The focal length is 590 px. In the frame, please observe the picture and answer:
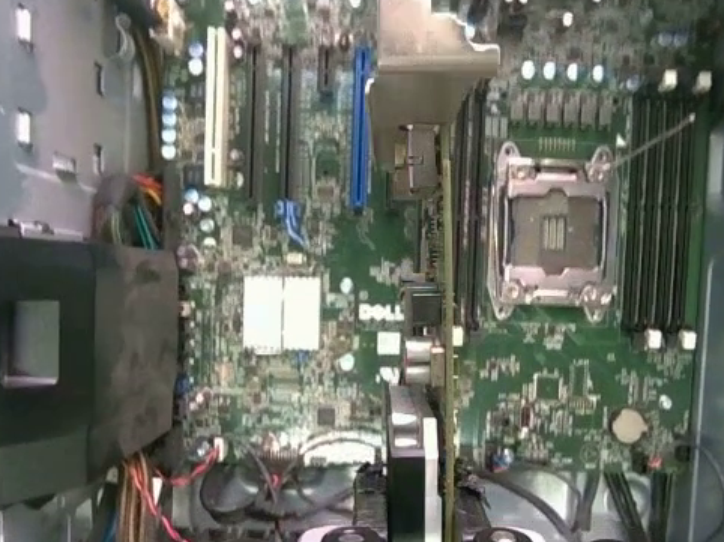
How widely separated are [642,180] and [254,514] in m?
0.295

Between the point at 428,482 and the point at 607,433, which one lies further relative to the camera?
the point at 607,433

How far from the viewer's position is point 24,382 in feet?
0.719

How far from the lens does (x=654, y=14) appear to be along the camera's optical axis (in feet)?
1.144

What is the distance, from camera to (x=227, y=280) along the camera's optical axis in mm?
351

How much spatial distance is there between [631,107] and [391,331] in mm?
194

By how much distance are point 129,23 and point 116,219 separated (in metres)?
0.106

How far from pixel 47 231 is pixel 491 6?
0.266 m

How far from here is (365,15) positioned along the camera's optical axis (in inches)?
13.85

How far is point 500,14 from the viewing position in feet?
1.143

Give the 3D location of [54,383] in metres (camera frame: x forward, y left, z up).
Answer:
(0.224, 0.116, -0.043)

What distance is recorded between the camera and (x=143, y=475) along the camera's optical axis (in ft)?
0.938

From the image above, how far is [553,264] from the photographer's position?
1.131 ft

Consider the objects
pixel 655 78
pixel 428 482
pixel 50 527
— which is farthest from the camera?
pixel 655 78

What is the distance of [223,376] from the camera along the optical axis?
35.0 cm

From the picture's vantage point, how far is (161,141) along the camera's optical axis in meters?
0.350

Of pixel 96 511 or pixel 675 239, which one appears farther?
pixel 675 239

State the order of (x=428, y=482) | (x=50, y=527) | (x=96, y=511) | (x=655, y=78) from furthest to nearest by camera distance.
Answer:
(x=655, y=78)
(x=96, y=511)
(x=50, y=527)
(x=428, y=482)

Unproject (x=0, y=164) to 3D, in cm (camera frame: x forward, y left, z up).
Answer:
(21.9, 13.0, 3.8)

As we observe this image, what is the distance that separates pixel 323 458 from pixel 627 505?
7.63 inches

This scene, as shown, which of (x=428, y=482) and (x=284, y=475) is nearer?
(x=428, y=482)

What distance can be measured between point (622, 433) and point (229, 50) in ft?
1.054

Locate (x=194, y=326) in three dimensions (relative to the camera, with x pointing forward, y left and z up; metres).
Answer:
(0.351, 0.098, -0.033)
